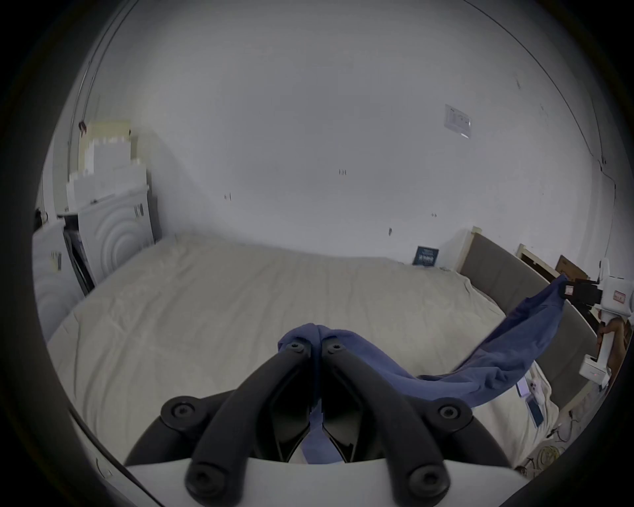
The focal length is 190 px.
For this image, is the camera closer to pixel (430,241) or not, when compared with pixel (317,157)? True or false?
false
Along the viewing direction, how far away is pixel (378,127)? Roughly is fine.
roughly 0.81 metres
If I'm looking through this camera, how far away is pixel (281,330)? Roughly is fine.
roughly 0.53 metres
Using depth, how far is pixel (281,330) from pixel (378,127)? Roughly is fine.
roughly 1.03 metres
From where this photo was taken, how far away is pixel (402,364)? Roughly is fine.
roughly 0.45 metres
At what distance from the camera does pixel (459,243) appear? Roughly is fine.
roughly 1.07 metres
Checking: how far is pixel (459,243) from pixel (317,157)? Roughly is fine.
roughly 1.10 metres
